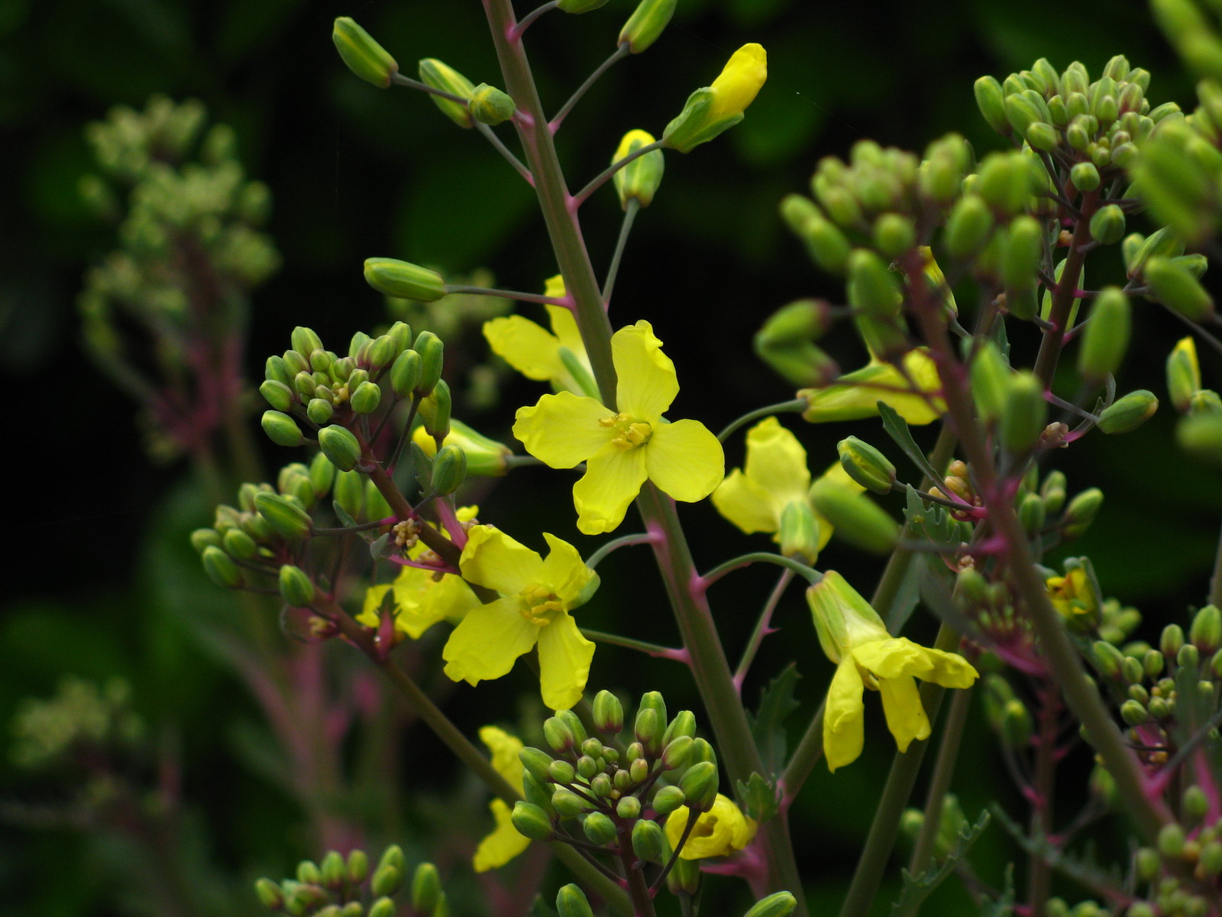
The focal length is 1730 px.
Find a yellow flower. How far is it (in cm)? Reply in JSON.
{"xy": [623, 437], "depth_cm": 20.4}
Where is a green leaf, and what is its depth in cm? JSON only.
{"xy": [775, 718], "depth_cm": 21.5}
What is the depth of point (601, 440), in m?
0.21
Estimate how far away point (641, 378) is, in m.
0.20
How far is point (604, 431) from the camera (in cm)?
20.6
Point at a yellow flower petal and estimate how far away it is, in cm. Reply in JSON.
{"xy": [845, 717], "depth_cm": 19.4}
